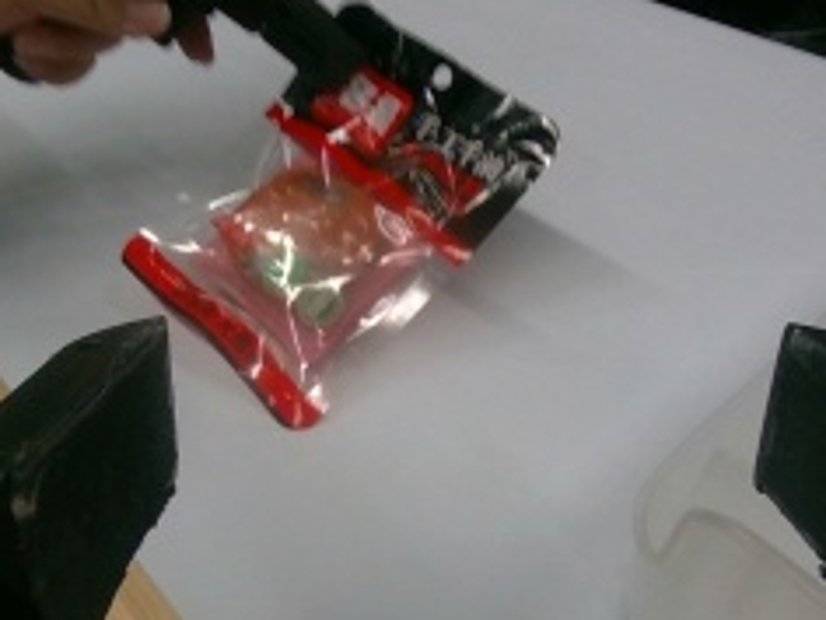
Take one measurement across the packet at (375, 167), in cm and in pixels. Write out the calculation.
True size ≈ 15.0 cm
Edges: (215, 341), (464, 71)
Size in the image = √((464 − 215)² + (341 − 71)²) = 367 px
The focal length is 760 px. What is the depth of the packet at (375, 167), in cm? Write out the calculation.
Distance from the camera = focal length × true size ÷ size in the image = 760 × 15.0 ÷ 367 = 31.1 cm
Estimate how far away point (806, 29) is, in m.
1.874
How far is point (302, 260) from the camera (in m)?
0.316
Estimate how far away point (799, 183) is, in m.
0.388
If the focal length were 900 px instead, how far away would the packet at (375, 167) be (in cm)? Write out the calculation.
Distance from the camera = focal length × true size ÷ size in the image = 900 × 15.0 ÷ 367 = 36.8 cm
